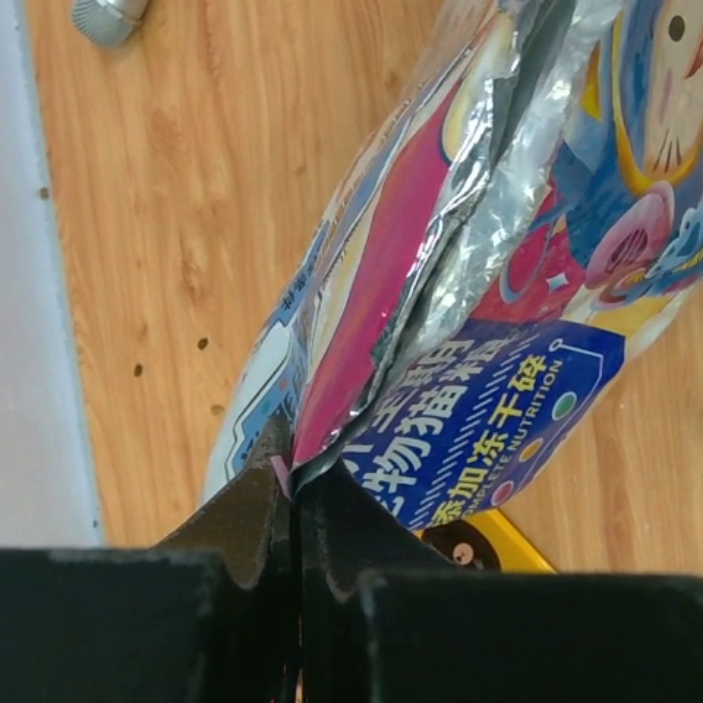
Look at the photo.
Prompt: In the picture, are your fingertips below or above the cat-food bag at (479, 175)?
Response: Below

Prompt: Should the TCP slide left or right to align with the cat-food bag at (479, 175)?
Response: Right

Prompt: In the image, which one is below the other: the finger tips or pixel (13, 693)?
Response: Pixel (13, 693)

